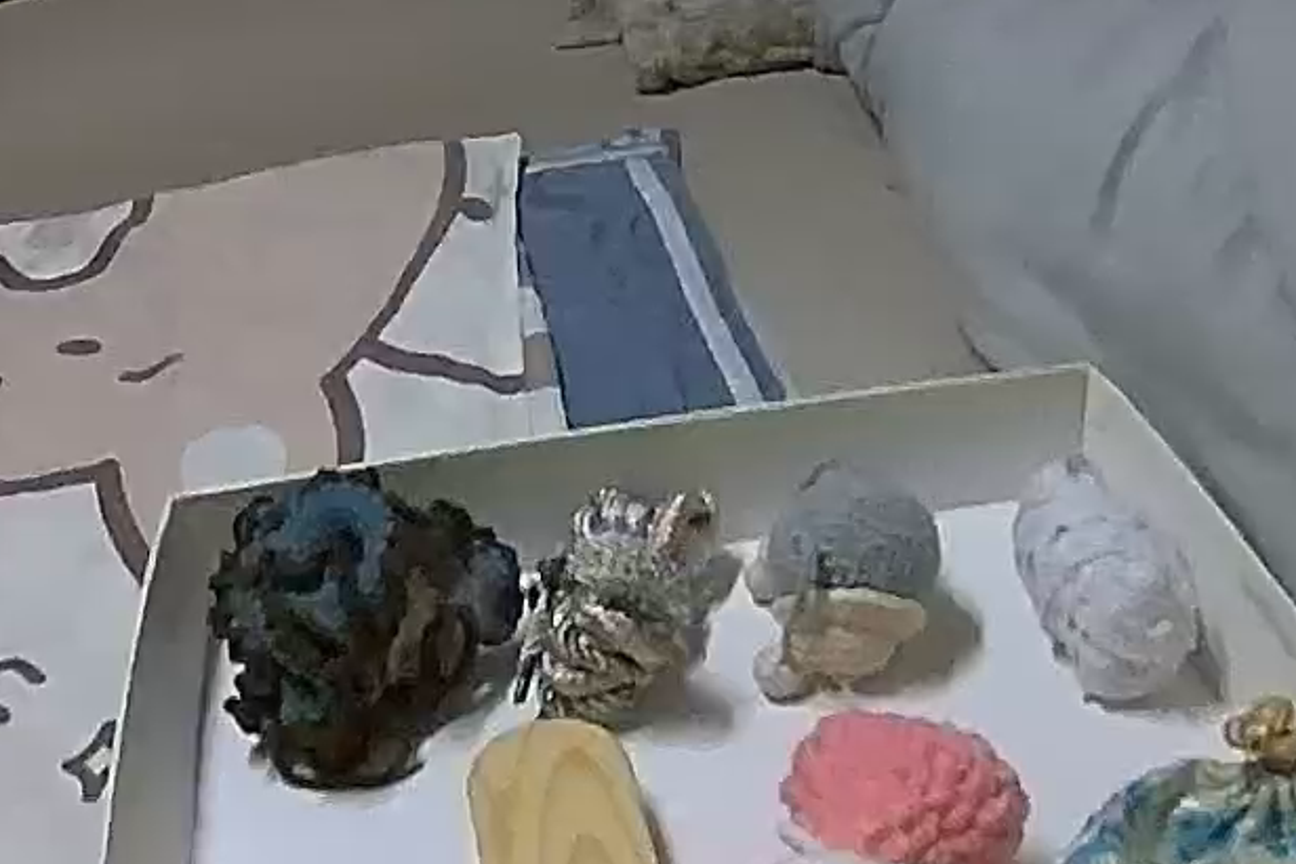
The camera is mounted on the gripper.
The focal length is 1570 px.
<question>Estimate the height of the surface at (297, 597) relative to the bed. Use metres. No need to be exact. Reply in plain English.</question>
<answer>It's 0.05 m up.</answer>
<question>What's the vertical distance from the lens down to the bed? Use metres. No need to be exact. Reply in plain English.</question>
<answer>The camera is at 0.32 m.</answer>
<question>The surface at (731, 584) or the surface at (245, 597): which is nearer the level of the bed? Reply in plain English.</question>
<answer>The surface at (731, 584) is lower.</answer>
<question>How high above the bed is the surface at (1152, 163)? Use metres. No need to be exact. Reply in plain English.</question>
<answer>It's 0.08 m up.</answer>
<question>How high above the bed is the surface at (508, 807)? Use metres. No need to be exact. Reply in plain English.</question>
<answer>Its height is 0.03 m.</answer>
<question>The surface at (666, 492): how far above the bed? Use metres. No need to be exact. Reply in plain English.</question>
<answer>It's 0.02 m up.</answer>
